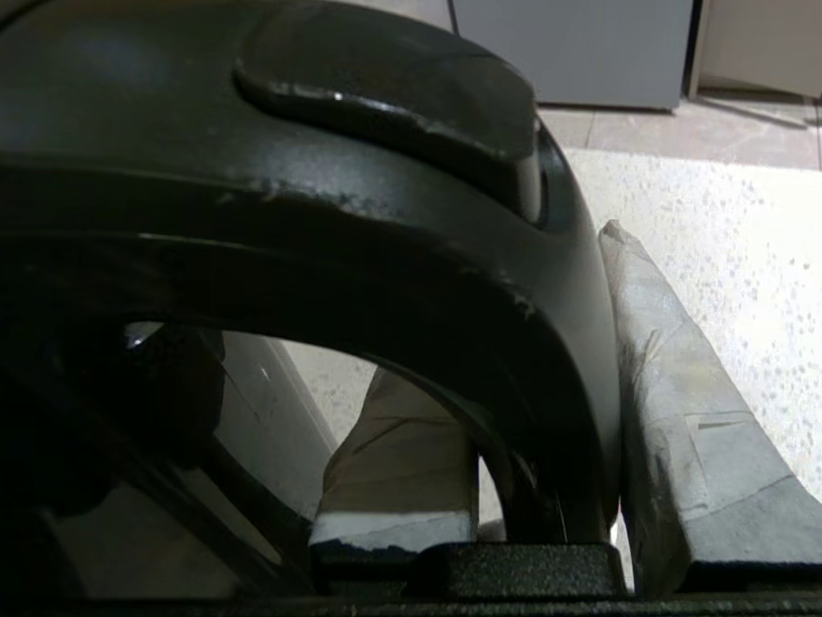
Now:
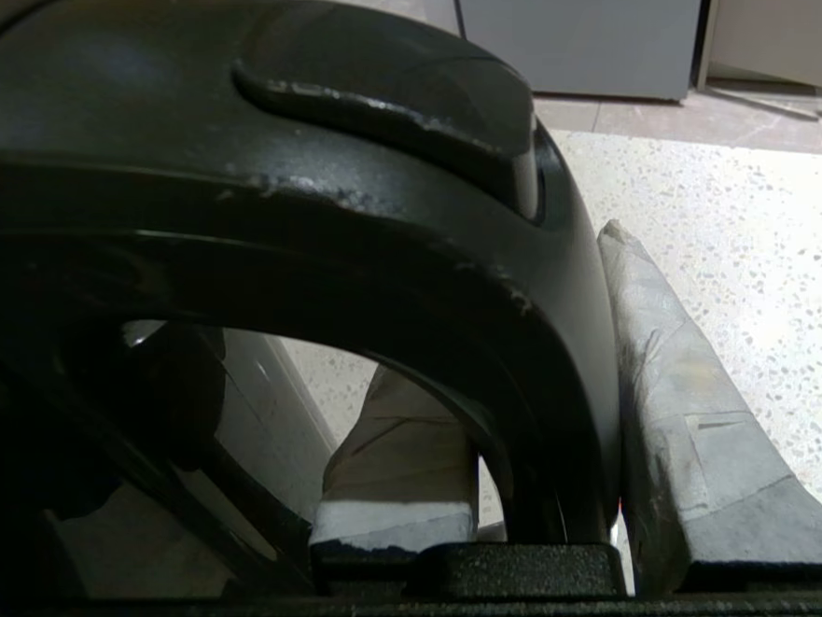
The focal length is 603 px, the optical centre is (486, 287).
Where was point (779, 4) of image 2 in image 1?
[768, 15]
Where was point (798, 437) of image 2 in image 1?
[791, 432]
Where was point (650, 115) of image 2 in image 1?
[644, 124]
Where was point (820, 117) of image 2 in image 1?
[808, 125]
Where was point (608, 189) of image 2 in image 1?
[611, 202]
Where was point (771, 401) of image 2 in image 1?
[765, 400]
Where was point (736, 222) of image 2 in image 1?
[731, 234]
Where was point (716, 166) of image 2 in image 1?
[711, 181]
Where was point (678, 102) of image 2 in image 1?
[671, 111]
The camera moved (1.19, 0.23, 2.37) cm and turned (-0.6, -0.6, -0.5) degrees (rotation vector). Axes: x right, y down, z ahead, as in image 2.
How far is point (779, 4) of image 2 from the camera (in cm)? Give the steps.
In image 1: (768, 15)
Lens distortion: small
Corrected for the turn = (768, 15) rotated by (0.6, 0.6, 0.5) degrees = (780, 9)
Shift in y = 9 - 4 = 5 px, too small to triangulate
Depth by eye ≈ 136.6 cm
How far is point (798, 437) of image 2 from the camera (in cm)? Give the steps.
In image 1: (791, 432)
Lens distortion: small
Corrected for the turn = (791, 432) rotated by (0.6, 0.6, 0.5) degrees = (797, 429)
Shift in y = 429 - 437 = -8 px, too small to triangulate
Depth by eye ≈ 26.8 cm
